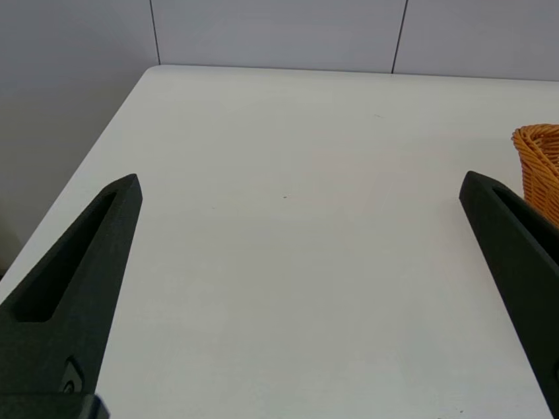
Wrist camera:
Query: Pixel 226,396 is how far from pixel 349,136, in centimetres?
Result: 36.5 cm
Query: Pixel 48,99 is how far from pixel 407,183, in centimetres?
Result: 65.2 cm
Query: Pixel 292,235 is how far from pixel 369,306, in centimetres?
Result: 10.1 cm
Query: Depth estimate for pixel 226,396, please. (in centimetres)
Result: 29.3 cm
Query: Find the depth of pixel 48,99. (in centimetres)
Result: 76.2 cm
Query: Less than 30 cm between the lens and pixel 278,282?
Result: no
